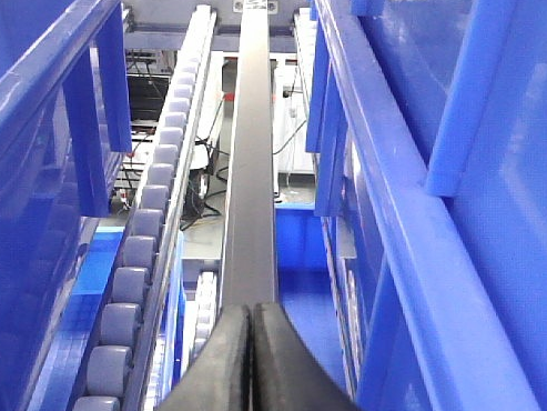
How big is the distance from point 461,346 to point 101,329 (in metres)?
0.27

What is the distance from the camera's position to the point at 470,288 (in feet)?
0.47

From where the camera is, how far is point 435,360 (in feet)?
0.42

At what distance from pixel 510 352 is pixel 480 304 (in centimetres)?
1.5

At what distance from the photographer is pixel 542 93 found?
13.0 centimetres

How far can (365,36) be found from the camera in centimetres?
32.8

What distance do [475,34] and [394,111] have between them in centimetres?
8.6

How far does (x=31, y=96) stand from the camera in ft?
0.80

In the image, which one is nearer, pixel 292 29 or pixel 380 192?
pixel 380 192

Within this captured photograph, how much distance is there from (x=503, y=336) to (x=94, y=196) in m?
0.36

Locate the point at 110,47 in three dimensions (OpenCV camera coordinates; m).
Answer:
(-0.124, -0.121, 0.414)

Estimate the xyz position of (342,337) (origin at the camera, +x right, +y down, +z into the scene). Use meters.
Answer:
(0.052, 0.099, 0.416)

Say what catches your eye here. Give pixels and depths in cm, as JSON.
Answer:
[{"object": "metal rail", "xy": [252, 158], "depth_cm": 53.7}]

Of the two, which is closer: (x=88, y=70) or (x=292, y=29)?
(x=88, y=70)

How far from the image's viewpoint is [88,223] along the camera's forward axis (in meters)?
0.45

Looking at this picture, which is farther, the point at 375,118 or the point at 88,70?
the point at 88,70

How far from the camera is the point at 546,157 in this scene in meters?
0.13

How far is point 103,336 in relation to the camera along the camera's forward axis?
33.9 centimetres
